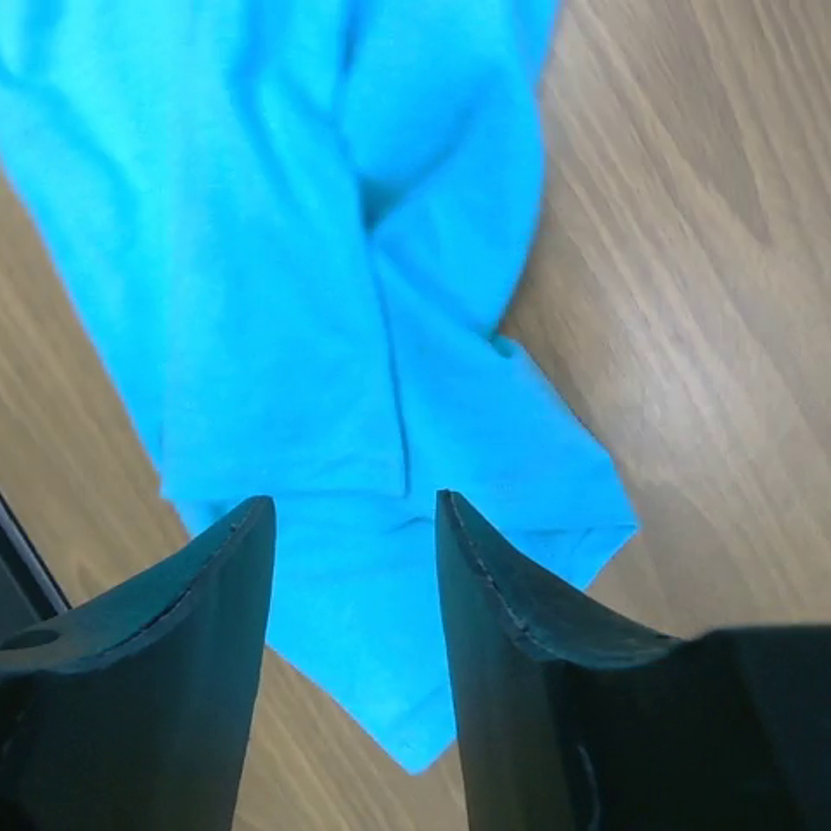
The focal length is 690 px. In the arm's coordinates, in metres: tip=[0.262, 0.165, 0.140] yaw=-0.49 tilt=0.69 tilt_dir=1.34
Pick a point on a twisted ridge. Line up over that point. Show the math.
Twisted ridge: pixel (378, 208)
Where the gripper would land: (418, 423)
Offset right in the image ≈ -0.014 m
Offset up in the image ≈ 0.072 m
Image right, in the arm's axes = (cos(yaw), sin(yaw)) = (cos(-0.49), sin(-0.49)) = (0.882, -0.471)
Image up, in the arm's axes = (-sin(yaw), cos(yaw)) = (0.471, 0.882)
Move = offset right × image right + offset up × image up = -0.014 × (0.882, -0.471) + 0.072 × (0.471, 0.882) = (0.022, 0.070) m
Target = tip + move = (0.262, 0.165) + (0.022, 0.070) = (0.284, 0.235) m
Distance to move = √(0.022² + 0.070²) = 0.073 m
Lined up already (within 0.02 m)? 0.073 ≥ 0.02, so no
